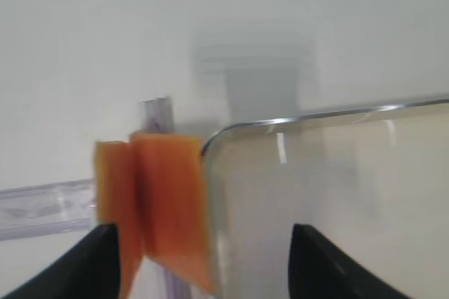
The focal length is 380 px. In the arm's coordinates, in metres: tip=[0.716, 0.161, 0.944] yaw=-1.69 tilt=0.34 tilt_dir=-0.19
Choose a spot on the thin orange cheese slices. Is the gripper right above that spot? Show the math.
Thin orange cheese slices: pixel (159, 216)
Spot straight below the gripper: (199, 202)
Error right in the image ≈ -0.023 m
Error up in the image ≈ -0.013 m
Image right, in the arm's axes = (cos(yaw), sin(yaw)) = (cos(-1.69), sin(-1.69)) = (-0.119, -0.993)
Image up, in the arm's axes = (-sin(yaw), cos(yaw)) = (0.993, -0.119)
Move = error right × image right + error up × image up = -0.023 × (-0.119, -0.993) + (-0.013) × (0.993, -0.119) = (-0.010, 0.024) m
Goal = tip + move = (0.716, 0.161) + (-0.010, 0.024) = (0.706, 0.185) m
Distance to move = √((-0.010)² + 0.024²) = 0.026 m
Lined up (within 0.02 m)? 0.026 ≥ 0.02, so no
